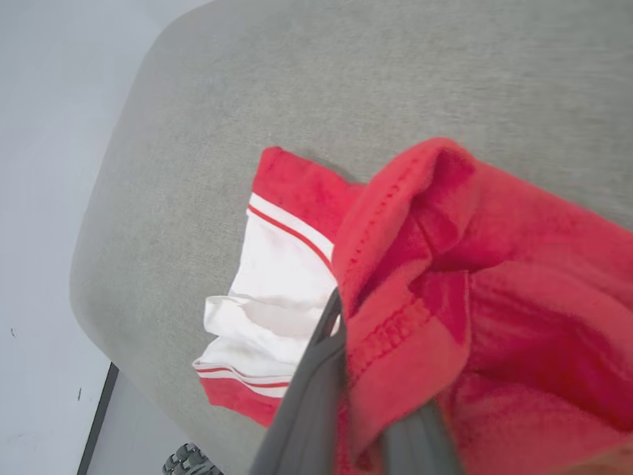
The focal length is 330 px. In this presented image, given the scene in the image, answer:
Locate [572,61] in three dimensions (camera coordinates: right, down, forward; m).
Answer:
(0.140, -0.097, 0.159)

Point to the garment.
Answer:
[562, 278]

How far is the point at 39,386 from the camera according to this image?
3.167 ft

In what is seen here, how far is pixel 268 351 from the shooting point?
0.201 meters

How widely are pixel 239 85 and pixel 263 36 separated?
0.059 m

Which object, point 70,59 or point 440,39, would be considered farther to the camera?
point 70,59

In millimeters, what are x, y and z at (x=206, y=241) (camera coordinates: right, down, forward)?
(-98, 4, 306)

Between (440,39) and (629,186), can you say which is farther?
(440,39)

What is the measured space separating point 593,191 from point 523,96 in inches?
2.63

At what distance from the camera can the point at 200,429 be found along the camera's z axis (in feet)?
0.934

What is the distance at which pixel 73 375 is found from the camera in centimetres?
102.7

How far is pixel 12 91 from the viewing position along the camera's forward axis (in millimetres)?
766

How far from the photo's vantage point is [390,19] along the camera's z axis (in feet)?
0.799

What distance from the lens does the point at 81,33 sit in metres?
0.829

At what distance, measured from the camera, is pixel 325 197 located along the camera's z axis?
0.678ft

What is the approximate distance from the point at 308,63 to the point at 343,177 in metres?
0.126

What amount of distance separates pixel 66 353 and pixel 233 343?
3.457 feet

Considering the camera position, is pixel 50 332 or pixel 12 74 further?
pixel 50 332
